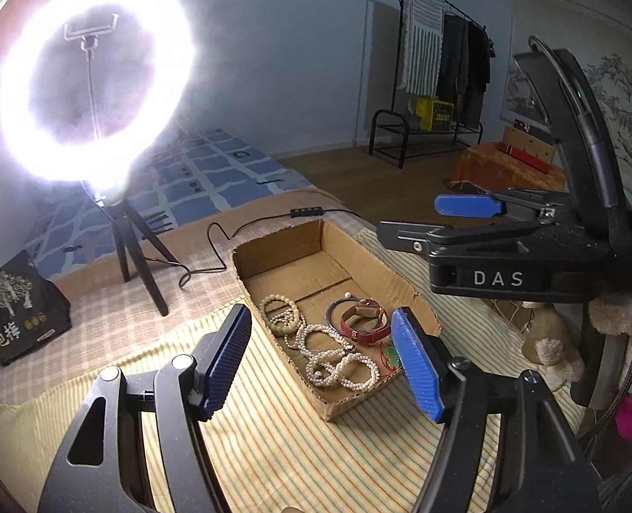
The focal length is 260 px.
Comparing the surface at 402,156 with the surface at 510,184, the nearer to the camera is the surface at 510,184.
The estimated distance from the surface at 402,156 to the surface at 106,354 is 186 cm.
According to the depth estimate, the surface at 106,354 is 27 cm from the camera.
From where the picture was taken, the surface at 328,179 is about 153 cm away.
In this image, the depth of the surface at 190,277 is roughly 41 cm.
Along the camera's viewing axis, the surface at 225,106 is 136 cm out.
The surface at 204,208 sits 61 cm from the camera.
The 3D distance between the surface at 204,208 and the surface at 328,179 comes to 104 cm.
